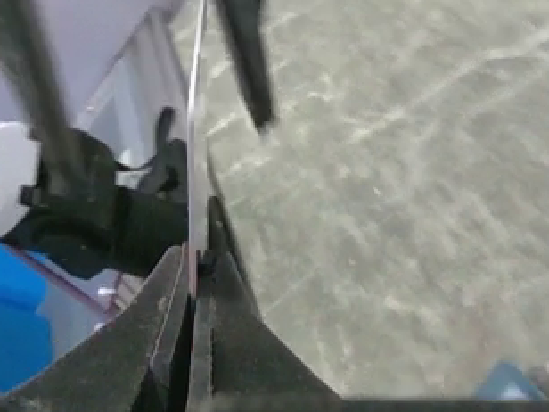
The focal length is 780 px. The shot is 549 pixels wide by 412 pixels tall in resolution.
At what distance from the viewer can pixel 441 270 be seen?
1.362ft

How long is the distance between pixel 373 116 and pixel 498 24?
9.6 cm

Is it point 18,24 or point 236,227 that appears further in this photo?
point 236,227

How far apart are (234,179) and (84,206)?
4.94 inches

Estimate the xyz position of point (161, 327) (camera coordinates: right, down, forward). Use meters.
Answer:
(-0.015, 0.016, 0.101)

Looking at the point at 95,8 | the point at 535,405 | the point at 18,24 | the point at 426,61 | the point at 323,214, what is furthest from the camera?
the point at 95,8

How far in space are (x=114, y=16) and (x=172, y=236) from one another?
318 mm

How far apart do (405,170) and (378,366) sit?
113 millimetres

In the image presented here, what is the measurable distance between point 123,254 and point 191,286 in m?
0.446

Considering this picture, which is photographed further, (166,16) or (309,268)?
(166,16)

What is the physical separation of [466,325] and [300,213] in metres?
0.156

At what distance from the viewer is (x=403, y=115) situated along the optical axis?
0.469 meters

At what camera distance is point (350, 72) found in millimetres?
519

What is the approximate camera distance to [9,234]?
50.1 centimetres

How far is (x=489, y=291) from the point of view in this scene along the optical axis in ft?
1.277

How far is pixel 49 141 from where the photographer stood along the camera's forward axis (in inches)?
6.36

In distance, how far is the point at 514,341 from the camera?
0.371m

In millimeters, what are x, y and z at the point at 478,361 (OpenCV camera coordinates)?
(98, 74, 383)

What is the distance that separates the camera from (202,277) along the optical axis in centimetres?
12.5

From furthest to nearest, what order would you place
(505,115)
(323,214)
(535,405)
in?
(323,214), (505,115), (535,405)

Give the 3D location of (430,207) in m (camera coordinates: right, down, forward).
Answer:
(0.085, 0.001, 0.433)

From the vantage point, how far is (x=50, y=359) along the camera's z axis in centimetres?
72.6

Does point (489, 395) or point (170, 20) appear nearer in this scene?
point (489, 395)
